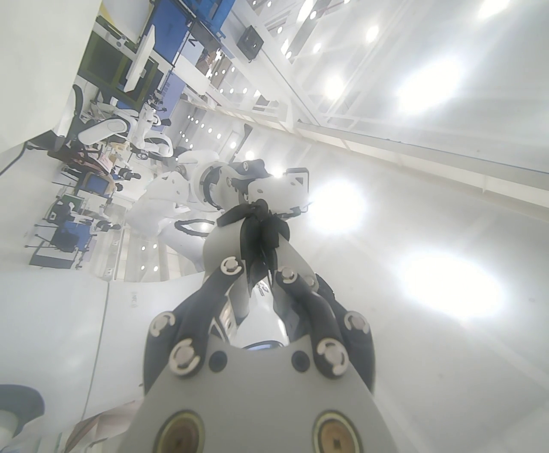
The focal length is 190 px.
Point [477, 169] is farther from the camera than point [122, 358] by 1.21 metres.
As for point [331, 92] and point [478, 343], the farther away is point [331, 92].
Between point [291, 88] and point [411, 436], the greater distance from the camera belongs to point [291, 88].
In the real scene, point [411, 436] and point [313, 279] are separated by 2.85 metres, point to point.
